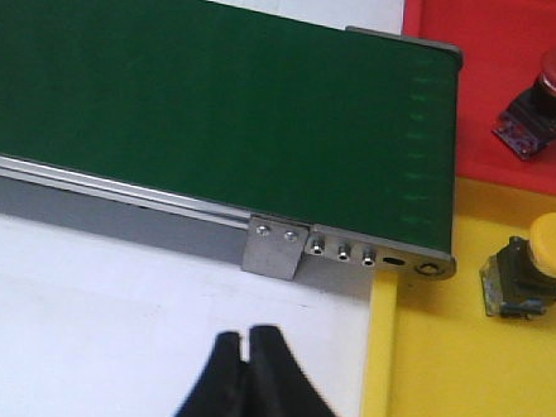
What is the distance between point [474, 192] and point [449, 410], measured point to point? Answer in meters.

0.141

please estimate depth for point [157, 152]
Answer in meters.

0.346

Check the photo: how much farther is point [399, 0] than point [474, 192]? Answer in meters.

0.114

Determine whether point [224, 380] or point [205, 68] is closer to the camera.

point [224, 380]

